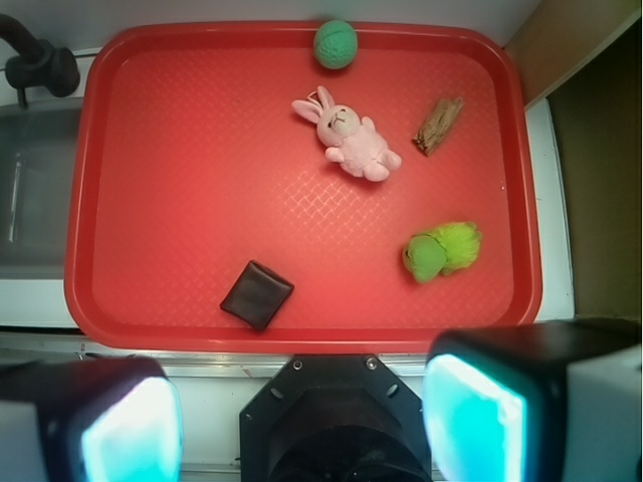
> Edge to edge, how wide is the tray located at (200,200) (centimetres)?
It's about 41.4 cm across.
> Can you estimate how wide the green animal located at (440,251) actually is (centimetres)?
My estimate is 4.2 cm.
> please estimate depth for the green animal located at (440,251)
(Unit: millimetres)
Around 269 mm.
